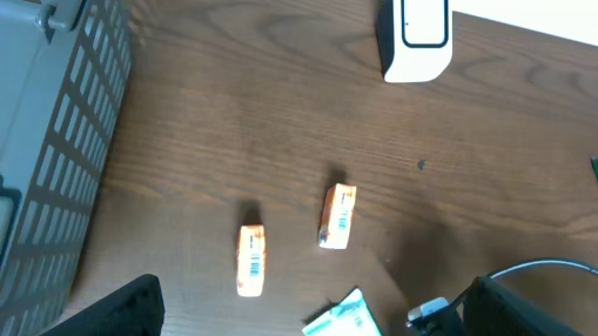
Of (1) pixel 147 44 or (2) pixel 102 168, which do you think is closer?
(2) pixel 102 168

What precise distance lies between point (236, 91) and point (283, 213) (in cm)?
17.2

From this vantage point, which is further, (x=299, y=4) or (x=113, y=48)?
(x=299, y=4)

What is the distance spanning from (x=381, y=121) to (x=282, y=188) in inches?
6.84

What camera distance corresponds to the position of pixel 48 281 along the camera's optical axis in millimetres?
306

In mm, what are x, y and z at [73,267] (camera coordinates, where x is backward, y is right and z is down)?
(-381, -222, 98)

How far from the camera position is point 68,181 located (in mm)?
300

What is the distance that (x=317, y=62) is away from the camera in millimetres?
540

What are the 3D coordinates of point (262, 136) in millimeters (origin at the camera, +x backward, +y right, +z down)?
(-501, -47, -41)

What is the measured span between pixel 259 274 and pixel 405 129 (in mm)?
293

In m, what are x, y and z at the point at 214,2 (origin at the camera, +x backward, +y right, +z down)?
(-0.524, -0.116, -0.228)

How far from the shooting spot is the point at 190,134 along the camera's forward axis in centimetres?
48.2

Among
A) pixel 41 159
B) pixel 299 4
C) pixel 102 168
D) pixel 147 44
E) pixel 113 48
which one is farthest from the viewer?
pixel 299 4

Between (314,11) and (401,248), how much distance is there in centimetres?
36.0

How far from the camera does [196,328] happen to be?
1.446 ft

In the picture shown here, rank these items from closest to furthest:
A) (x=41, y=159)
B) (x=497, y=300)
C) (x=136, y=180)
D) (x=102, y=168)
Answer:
(x=497, y=300), (x=41, y=159), (x=102, y=168), (x=136, y=180)

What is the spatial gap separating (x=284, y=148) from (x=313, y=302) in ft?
0.648

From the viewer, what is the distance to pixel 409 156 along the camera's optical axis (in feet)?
1.776

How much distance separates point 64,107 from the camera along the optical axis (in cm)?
26.3

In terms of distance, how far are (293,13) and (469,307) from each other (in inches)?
20.63

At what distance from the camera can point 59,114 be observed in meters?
0.259

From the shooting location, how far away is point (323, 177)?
508 mm

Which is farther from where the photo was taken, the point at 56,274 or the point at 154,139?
the point at 154,139
